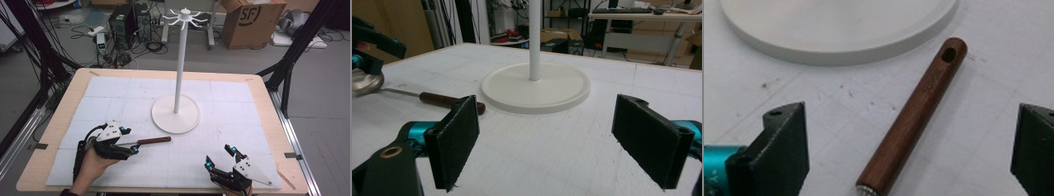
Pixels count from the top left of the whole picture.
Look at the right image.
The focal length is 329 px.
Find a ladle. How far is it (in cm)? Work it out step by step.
Location: (902, 135)
Opposite edges: (872, 157), (899, 173)
Span in the image = sqrt((899 - 872)^2 + (173 - 157)^2) = 31 px
Real span ≈ 1.7 cm
Depth = focal length * real span / span in the image = 329 * 1.7 / 31 = 18.0 cm
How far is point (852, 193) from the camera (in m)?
0.178
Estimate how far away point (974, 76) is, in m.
0.229
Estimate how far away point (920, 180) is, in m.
0.182
